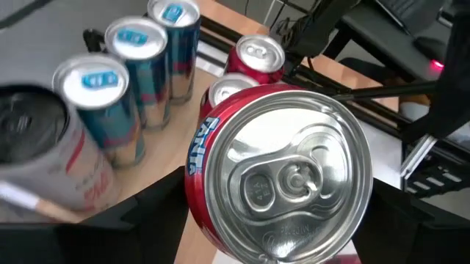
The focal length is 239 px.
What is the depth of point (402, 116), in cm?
63.2
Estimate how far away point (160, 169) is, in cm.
28.9
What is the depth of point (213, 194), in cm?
6.8
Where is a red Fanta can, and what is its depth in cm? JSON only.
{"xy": [286, 169], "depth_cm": 7.1}
